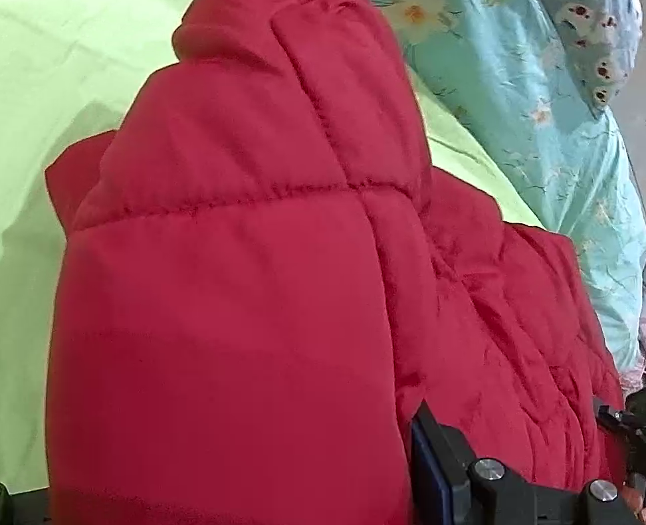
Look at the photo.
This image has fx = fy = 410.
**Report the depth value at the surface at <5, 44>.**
~176 millimetres

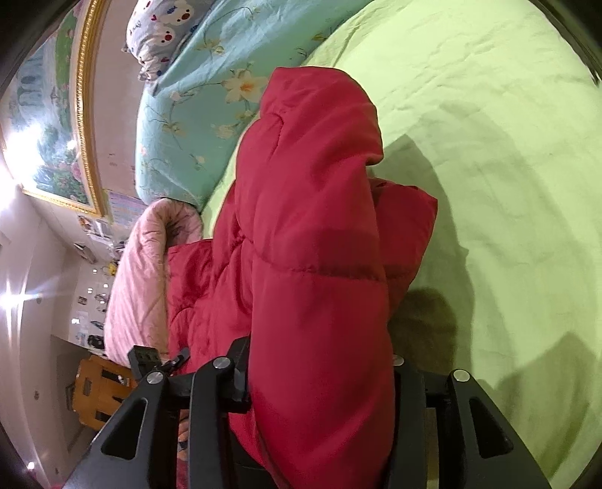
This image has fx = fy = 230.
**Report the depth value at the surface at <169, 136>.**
~514 millimetres

